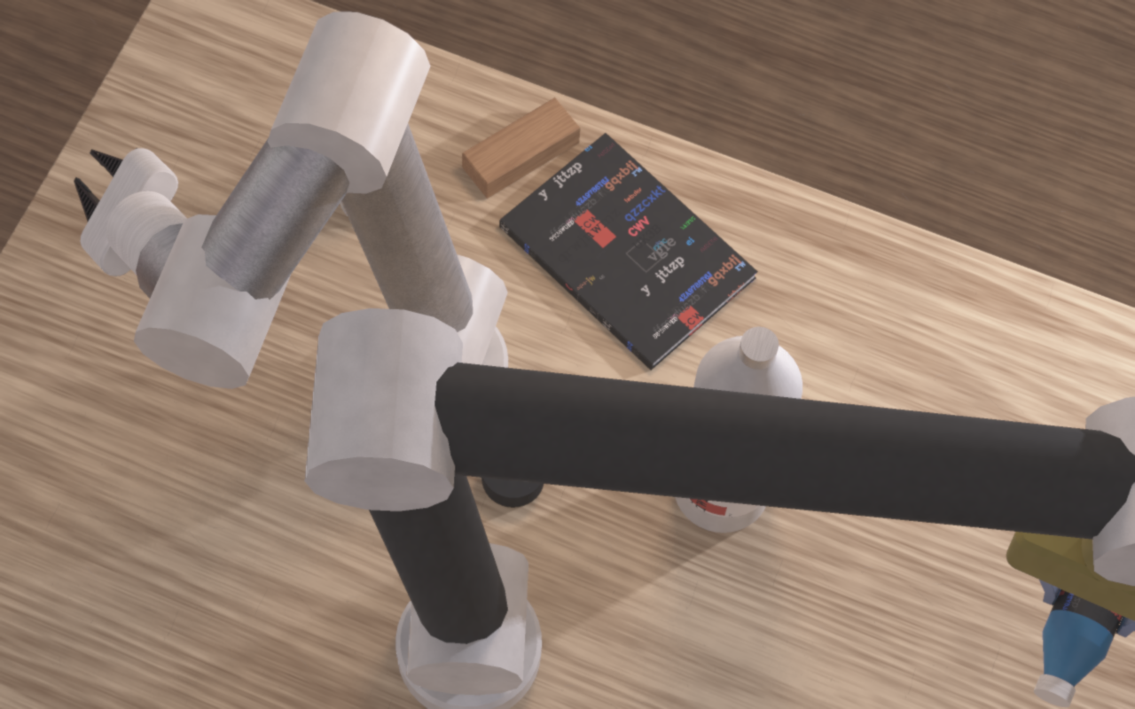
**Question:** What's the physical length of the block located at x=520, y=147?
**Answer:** 0.12 metres

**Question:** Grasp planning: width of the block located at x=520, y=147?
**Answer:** 0.05 metres

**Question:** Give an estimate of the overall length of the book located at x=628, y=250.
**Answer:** 0.21 metres

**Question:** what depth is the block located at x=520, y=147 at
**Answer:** 2.12 metres

